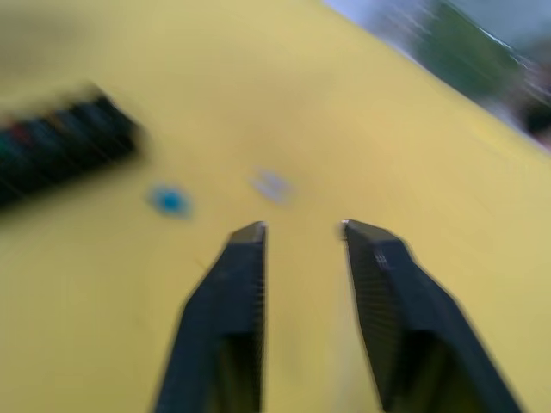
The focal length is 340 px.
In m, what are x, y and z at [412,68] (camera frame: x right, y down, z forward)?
(0.147, -0.143, 0.354)

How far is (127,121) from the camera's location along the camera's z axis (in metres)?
0.205

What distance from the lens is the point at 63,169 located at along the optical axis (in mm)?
187

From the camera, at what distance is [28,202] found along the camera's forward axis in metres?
0.200

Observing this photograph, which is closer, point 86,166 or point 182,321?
point 182,321

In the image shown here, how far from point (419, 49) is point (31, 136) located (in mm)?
386

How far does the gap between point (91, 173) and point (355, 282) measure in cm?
17.3

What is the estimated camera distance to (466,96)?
0.337 metres

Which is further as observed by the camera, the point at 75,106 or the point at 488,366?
the point at 75,106

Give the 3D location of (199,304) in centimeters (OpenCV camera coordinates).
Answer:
(-1.5, 2.0, 6.5)

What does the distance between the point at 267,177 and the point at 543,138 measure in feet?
0.862

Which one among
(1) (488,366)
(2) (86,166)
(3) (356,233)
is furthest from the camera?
(2) (86,166)

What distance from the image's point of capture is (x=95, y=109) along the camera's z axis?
20.2cm

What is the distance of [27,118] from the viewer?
7.54 inches

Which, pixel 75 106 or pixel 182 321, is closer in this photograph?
pixel 182 321

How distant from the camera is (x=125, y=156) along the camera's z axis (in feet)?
0.664

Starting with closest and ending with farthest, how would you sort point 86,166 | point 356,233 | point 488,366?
point 488,366 → point 356,233 → point 86,166

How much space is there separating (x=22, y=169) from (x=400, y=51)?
1.256ft

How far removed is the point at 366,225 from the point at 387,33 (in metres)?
0.377

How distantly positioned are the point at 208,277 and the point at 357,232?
0.135ft

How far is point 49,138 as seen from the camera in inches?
7.36

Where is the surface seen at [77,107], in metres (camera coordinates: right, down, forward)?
(-0.118, -0.057, 0.200)

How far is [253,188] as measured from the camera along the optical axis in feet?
0.735
